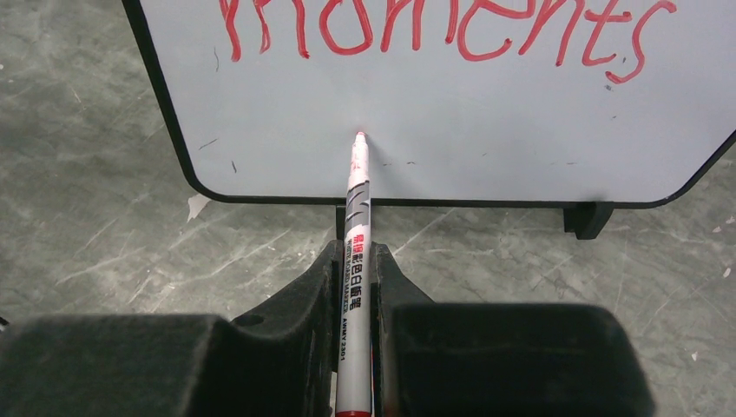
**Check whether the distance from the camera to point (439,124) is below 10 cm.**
no

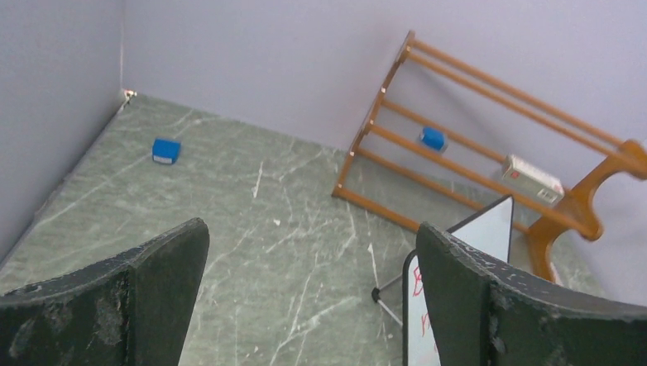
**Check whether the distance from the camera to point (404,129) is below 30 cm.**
no

